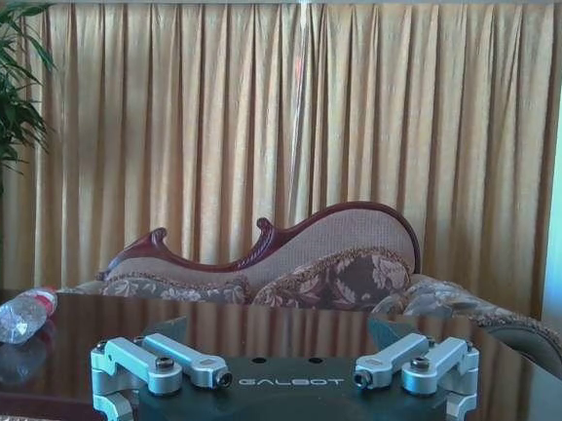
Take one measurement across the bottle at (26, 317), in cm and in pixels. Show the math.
Actual size ≈ 6.0 cm
Edge pixels: (13, 298), (35, 331)
Size in the image = sqrt((35 - 13)^2 + (331 - 298)^2) = 40 px
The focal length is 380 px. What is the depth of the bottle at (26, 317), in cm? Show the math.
Distance from the camera = focal length * actual size / size in the image = 380 * 6.0 / 40 = 57.0 cm
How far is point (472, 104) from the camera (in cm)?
243.1
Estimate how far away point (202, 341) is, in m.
0.60
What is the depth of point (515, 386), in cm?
49.2
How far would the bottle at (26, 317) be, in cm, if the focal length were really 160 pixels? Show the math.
Distance from the camera = focal length * actual size / size in the image = 160 * 6.0 / 40 = 24.0 cm
